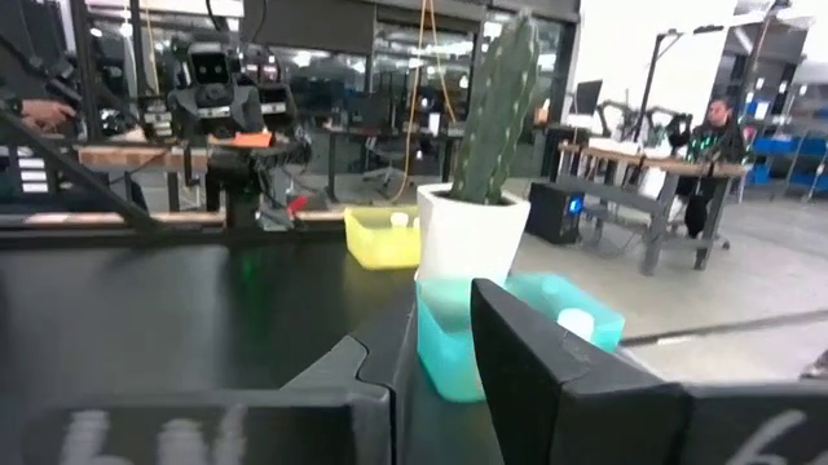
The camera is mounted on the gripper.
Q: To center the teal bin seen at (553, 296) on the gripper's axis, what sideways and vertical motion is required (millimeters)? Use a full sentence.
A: In the gripper's frame, pointing the fingers straight at the teal bin seen at (553, 296) calls for a shift of 148 mm right and 181 mm down.
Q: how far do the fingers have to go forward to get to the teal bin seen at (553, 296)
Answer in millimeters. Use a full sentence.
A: Counting only the direction the gripper points, the teal bin seen at (553, 296) is ahead of the jaw tips by 322 mm.
